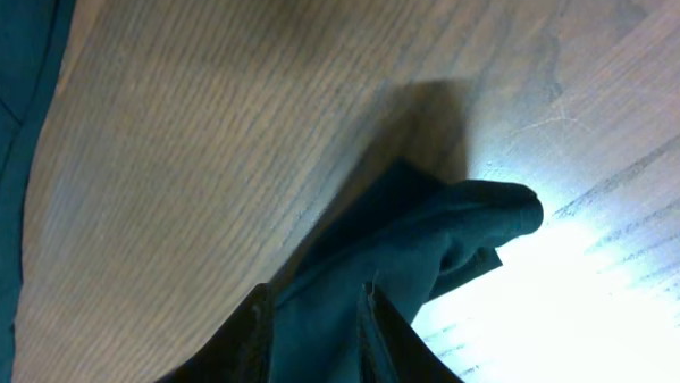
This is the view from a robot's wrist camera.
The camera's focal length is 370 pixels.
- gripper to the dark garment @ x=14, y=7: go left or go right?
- Left.
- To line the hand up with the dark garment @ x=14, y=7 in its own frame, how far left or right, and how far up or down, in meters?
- 0.143 meters to the left and 0.072 meters up.
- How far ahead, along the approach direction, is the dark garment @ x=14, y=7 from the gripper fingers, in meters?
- 0.116 meters.
